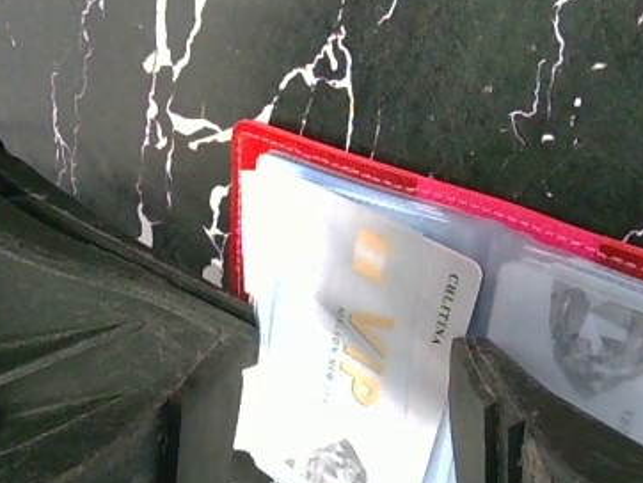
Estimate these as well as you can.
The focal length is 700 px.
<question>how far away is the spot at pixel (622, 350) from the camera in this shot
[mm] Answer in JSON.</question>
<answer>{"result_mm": 128}</answer>
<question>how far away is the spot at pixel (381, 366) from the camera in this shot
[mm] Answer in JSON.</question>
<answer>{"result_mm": 165}</answer>
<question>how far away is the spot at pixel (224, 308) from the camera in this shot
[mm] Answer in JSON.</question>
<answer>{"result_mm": 187}</answer>
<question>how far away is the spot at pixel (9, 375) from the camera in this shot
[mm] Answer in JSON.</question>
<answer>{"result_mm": 161}</answer>
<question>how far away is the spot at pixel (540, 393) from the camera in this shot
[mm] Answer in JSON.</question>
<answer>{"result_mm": 102}</answer>
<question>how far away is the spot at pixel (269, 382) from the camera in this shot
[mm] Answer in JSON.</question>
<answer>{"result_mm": 193}</answer>
